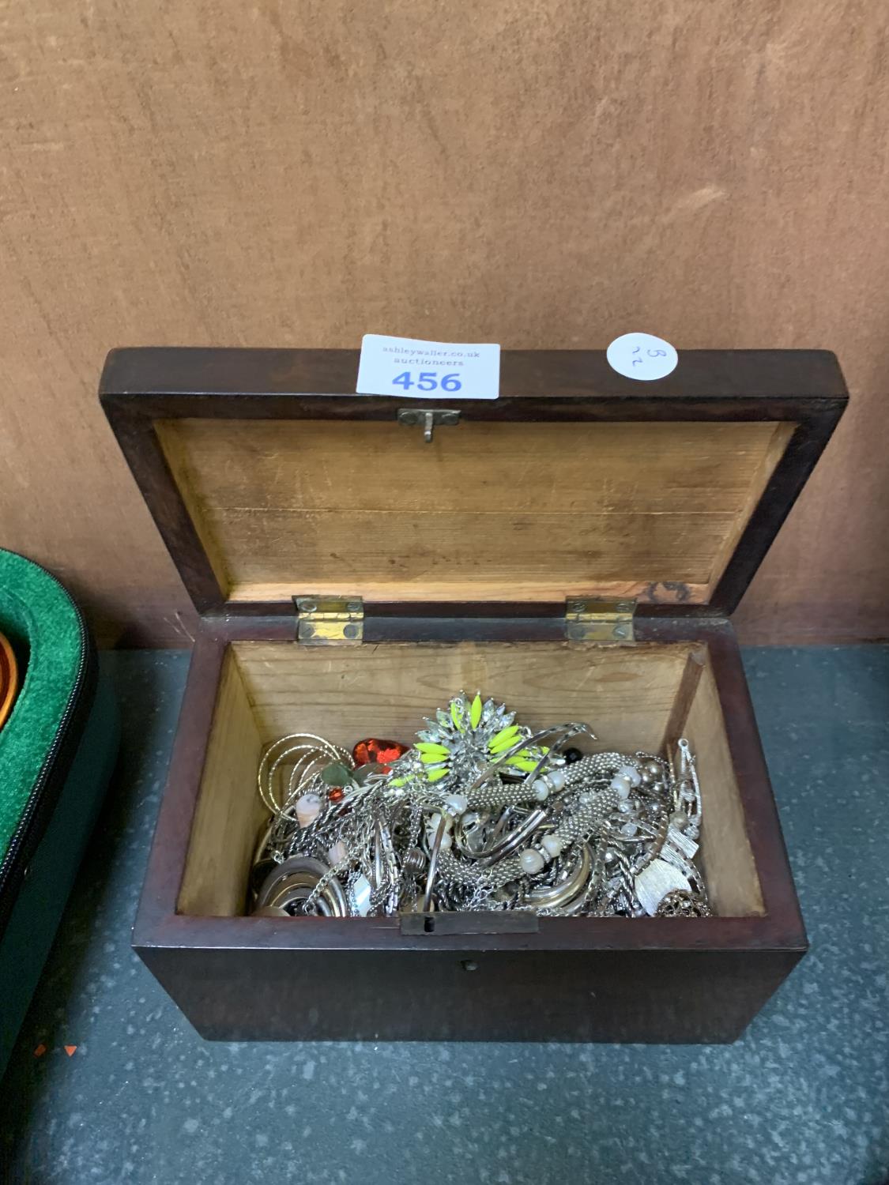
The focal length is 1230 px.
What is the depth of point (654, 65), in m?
0.423
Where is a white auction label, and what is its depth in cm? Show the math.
Position in the image: (428, 369)
Endpoints: (358, 364), (499, 374)
Apparent size = sqrt((499 - 358)**2 + (374 - 364)**2) = 141 px
Physical size ~ 4.8 cm
Depth = focal length * physical size / apparent size = 1230 * 4.8 / 141 = 41.9 cm
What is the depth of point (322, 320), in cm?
49.3
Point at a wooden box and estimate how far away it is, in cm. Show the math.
Position in the image: (450, 627)
Endpoints: (433, 1036), (504, 355)
Apparent size = sqrt((504 - 433)**2 + (1036 - 355)**2) = 685 px
Physical size ~ 25.6 cm
Depth = focal length * physical size / apparent size = 1230 * 25.6 / 685 = 46.0 cm
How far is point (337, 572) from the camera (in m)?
0.494
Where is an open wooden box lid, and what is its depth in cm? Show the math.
Position in the image: (480, 479)
Endpoints: (137, 479), (806, 473)
Apparent size = sqrt((806 - 137)**2 + (479 - 473)**2) = 669 px
Physical size ~ 24.6 cm
Depth = focal length * physical size / apparent size = 1230 * 24.6 / 669 = 45.2 cm
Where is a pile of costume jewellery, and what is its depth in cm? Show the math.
Position in the image: (478, 825)
Endpoints: (268, 821), (698, 825)
Apparent size = sqrt((698 - 268)**2 + (825 - 821)**2) = 430 px
Physical size ~ 17.9 cm
Depth = focal length * physical size / apparent size = 1230 * 17.9 / 430 = 51.2 cm
